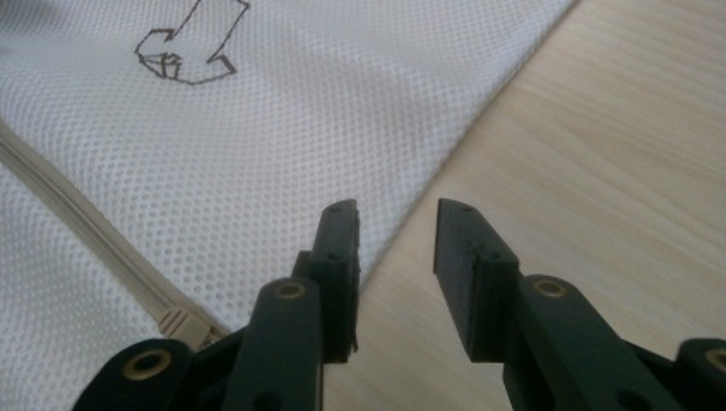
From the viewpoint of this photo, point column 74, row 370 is 13 cm away.
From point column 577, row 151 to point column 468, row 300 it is 12 cm.
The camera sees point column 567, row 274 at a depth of 15 cm.
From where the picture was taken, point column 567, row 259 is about 15 cm away.
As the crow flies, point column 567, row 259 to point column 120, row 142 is 20 cm.
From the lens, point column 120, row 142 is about 17 cm away.
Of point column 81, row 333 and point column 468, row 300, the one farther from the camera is point column 81, row 333.
